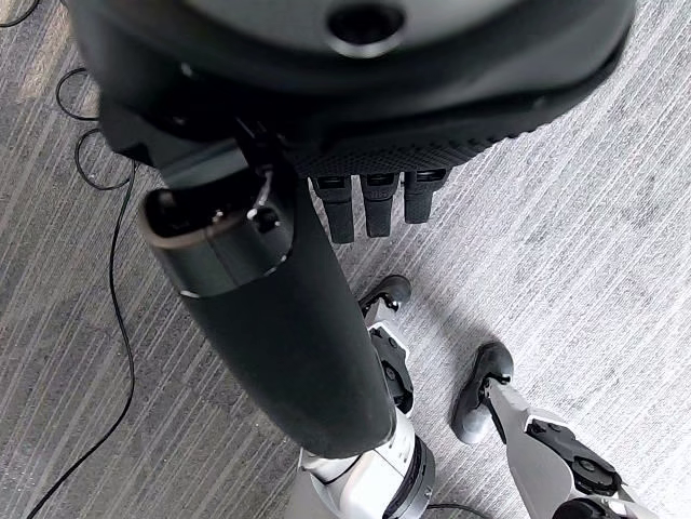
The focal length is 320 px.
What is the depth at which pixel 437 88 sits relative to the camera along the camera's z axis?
4.9cm

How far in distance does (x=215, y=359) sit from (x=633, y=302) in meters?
0.78

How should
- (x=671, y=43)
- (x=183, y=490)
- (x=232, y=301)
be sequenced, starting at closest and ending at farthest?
(x=232, y=301), (x=671, y=43), (x=183, y=490)

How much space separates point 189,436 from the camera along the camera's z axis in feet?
2.12

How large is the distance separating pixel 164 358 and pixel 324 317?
66.5cm

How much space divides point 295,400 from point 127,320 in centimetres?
67.3

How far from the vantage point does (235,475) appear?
2.139 feet

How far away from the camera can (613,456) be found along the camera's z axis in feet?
2.07

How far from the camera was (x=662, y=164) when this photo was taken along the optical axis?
53.8 centimetres

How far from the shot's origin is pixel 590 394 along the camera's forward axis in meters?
0.61

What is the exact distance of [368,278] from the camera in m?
0.59

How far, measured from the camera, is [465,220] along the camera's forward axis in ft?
1.85

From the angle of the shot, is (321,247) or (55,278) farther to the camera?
(55,278)

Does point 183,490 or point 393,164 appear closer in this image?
point 393,164

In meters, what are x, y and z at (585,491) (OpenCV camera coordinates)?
(0.235, 0.215, 0.310)

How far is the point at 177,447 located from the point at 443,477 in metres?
0.54

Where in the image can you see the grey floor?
(605, 216)

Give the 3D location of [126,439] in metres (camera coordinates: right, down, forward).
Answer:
(-0.440, 0.344, 0.657)
